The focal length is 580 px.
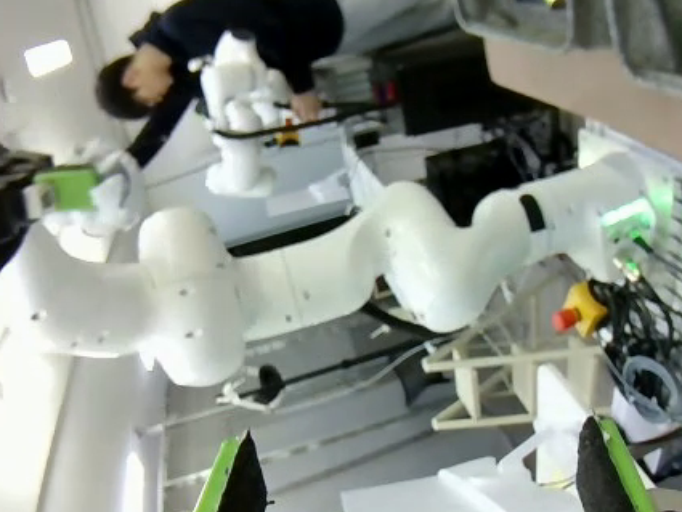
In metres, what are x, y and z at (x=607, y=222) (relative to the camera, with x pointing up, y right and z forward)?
(0.052, 0.380, 0.783)

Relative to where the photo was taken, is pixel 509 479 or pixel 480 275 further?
pixel 509 479

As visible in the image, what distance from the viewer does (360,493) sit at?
1281 mm

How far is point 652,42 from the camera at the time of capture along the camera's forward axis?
42.7 cm

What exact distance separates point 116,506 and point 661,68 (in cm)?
316.4

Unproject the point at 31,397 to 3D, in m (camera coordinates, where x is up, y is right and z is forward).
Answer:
(-0.619, -1.425, 2.377)

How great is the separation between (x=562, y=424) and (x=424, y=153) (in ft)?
7.084

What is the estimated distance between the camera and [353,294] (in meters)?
0.771

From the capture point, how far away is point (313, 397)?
4.008 m

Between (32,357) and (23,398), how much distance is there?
26.2 cm

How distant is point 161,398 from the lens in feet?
13.592

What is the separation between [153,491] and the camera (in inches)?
128.72

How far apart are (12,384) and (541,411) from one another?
2.174 m

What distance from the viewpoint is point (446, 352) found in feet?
7.998

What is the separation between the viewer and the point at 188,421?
3976 millimetres

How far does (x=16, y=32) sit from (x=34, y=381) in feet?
7.135

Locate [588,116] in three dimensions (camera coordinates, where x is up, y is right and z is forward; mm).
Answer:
(172, 294, 652)

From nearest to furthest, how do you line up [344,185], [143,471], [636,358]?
[636,358], [344,185], [143,471]

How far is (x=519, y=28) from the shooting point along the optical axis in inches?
27.40

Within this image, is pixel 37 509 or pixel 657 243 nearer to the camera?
pixel 657 243

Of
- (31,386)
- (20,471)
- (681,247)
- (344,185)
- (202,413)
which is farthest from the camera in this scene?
(202,413)

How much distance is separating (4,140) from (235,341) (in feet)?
9.004

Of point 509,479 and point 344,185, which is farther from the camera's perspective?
point 344,185
